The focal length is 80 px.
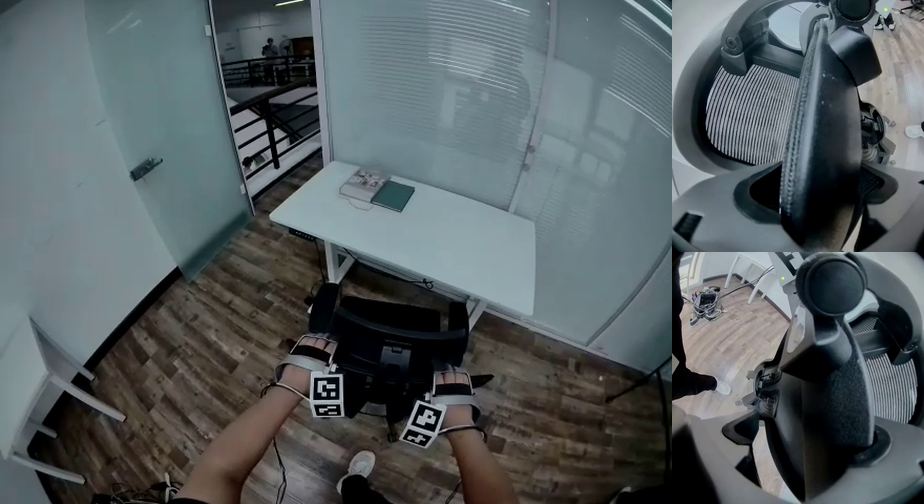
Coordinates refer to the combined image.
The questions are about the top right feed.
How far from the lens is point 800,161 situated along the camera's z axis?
0.07 metres

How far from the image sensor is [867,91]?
0.79 meters

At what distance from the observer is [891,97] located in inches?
20.27

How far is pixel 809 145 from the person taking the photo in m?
0.07

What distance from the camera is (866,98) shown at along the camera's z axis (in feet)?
2.63

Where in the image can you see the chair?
[822, 121]

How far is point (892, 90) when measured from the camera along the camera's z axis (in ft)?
1.62

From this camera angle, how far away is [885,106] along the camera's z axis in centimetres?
57.9

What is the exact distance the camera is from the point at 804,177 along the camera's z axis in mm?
69
